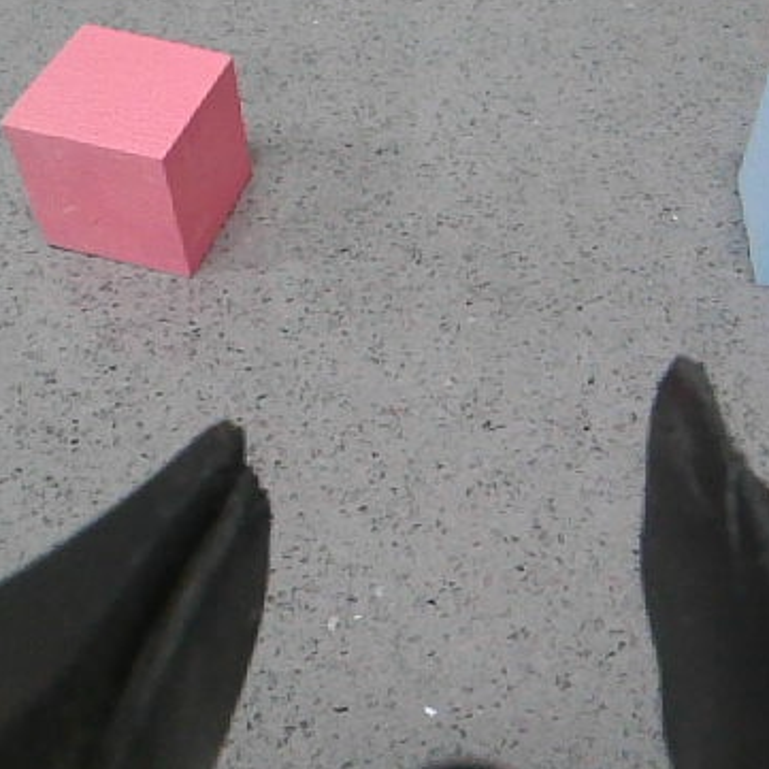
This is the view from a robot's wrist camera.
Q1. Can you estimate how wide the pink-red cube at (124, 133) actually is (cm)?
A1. 9.6

